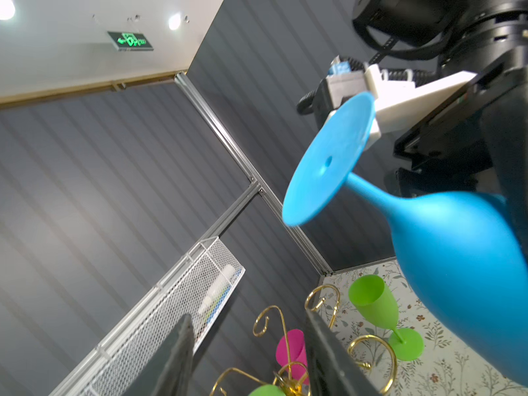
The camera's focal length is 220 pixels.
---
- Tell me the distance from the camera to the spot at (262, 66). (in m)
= 0.705
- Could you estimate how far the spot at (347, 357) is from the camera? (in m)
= 0.070
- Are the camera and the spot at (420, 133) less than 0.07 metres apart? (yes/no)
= No
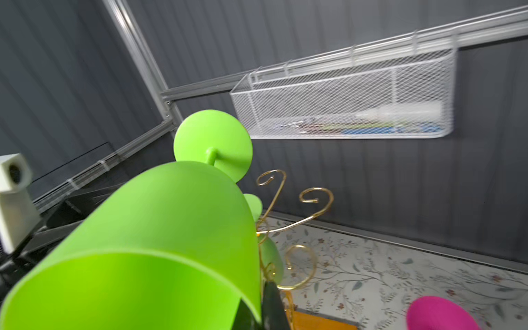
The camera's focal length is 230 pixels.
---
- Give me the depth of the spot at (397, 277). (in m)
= 0.540
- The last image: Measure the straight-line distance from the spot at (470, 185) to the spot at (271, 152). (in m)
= 0.477
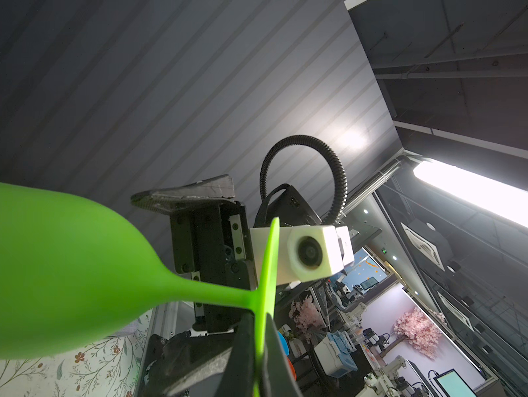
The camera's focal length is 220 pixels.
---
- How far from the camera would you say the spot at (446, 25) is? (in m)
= 2.341
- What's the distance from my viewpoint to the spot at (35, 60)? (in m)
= 0.480
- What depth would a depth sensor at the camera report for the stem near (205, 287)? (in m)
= 0.105
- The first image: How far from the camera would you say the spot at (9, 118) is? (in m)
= 0.428
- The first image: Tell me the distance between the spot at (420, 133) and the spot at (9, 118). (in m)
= 0.713
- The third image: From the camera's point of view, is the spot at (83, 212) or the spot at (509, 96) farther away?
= spot at (509, 96)
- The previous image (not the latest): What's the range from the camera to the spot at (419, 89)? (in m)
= 0.321
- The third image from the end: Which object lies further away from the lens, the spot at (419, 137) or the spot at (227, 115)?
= spot at (227, 115)
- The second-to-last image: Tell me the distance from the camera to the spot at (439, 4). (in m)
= 0.354
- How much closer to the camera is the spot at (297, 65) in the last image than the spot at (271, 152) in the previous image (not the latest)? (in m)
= 0.113
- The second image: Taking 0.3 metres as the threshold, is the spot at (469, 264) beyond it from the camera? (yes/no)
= Yes
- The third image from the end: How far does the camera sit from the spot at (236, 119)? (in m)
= 0.833
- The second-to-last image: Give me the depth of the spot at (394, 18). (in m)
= 0.390
